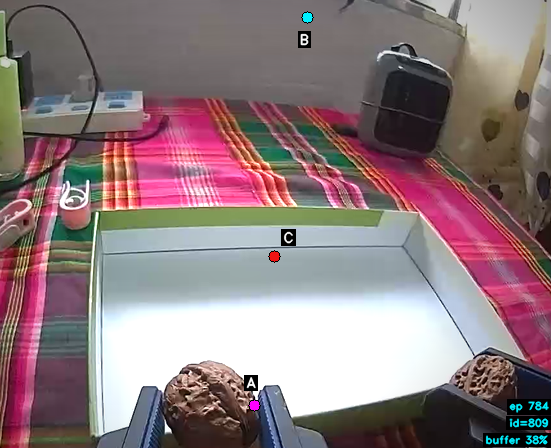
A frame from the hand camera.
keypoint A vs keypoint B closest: Keypoint A
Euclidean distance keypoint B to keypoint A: 63 centimetres
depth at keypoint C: 27 centimetres
